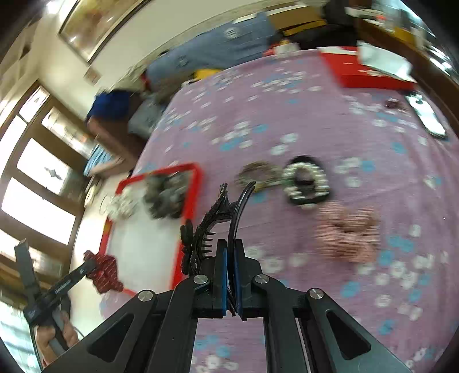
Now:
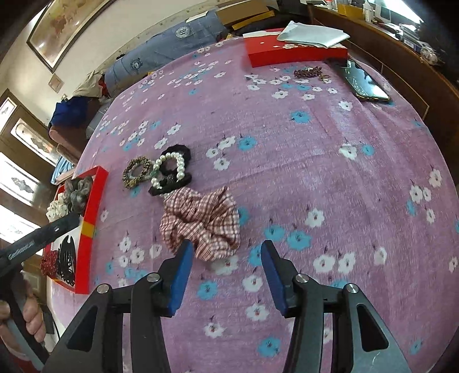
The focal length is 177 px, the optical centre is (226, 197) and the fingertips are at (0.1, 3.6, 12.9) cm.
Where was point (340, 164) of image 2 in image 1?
[426, 191]
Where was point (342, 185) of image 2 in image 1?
[427, 207]
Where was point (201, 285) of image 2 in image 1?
[345, 284]
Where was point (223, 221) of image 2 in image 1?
[370, 231]
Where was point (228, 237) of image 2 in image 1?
[375, 244]
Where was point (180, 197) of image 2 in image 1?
[340, 210]
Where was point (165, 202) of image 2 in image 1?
[320, 213]
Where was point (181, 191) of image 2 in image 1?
[334, 203]
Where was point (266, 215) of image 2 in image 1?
[389, 227]
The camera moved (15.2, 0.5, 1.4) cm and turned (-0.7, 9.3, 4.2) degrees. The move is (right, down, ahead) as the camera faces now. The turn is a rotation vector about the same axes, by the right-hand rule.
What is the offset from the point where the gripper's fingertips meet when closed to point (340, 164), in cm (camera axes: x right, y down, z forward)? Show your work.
In image 1: (426, 191)
Lens distortion: too large to triangulate
Depth ≈ 16.8 cm
Right of the camera ≈ 13.0 cm
Down from the camera ≈ -3.8 cm
From the fingertips = (right, down, depth) - fingertips = (13.0, -3.8, 16.8) - (0.1, 3.6, 12.9) = (12.9, -7.4, 3.9) cm
Is that point where the fingertips would close? no
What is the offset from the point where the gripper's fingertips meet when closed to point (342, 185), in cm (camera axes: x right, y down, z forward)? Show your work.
In image 1: (427, 207)
Lens distortion: too large to triangulate
Depth ≈ 15.9 cm
Right of the camera ≈ 12.4 cm
Down from the camera ≈ -1.3 cm
From the fingertips = (right, down, depth) - fingertips = (12.4, -1.3, 15.9) - (0.1, 3.6, 12.9) = (12.3, -4.9, 3.0) cm
Is that point where the fingertips would close? no
